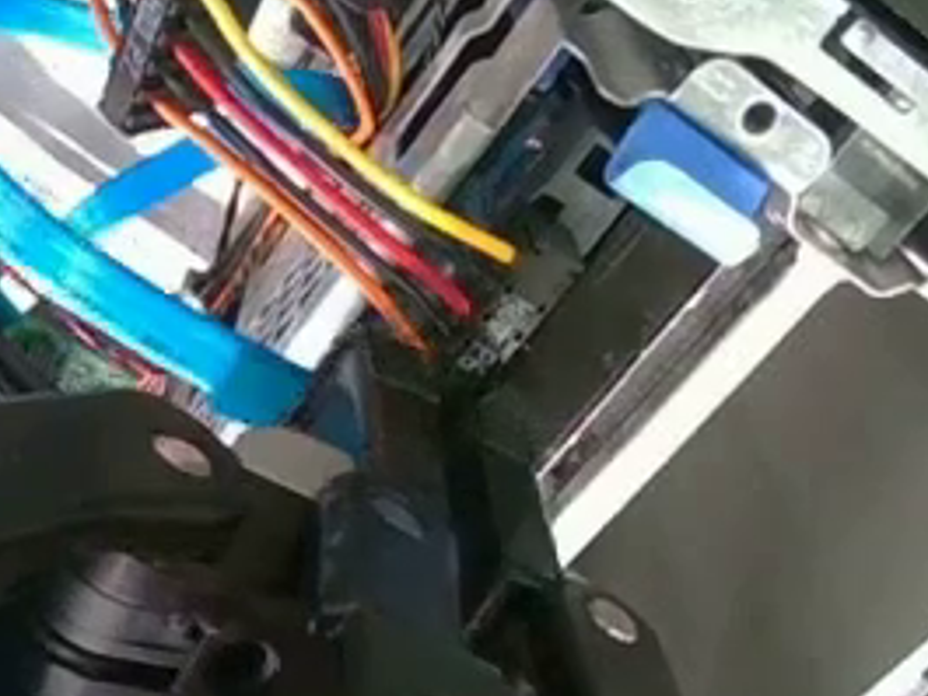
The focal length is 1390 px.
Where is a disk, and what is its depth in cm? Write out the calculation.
Location: (684, 173)
Opposite edges: (623, 135), (763, 234)
Span in pixels = √((763 - 623)² + (234 - 135)²) = 171 px
Physical span ≈ 1.7 cm
Depth = focal length × physical span / span in pixels = 1390 × 1.7 / 171 = 13.8 cm
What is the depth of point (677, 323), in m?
0.158
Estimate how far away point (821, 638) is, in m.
0.196
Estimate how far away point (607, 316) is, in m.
0.158
